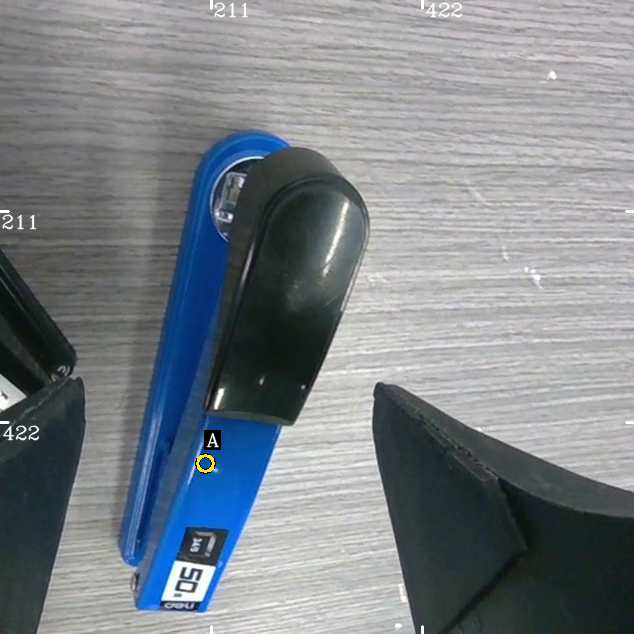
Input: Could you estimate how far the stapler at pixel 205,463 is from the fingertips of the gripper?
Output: Around 0.9 inches, I'd say.
